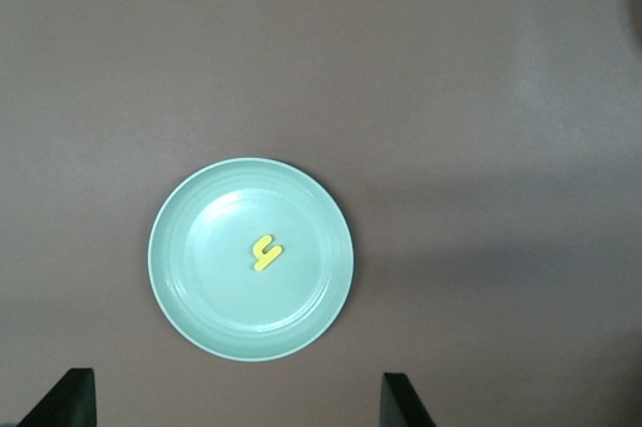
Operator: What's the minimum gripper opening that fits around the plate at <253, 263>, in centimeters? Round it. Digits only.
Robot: 20
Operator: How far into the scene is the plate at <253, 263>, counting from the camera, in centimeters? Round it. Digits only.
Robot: 49
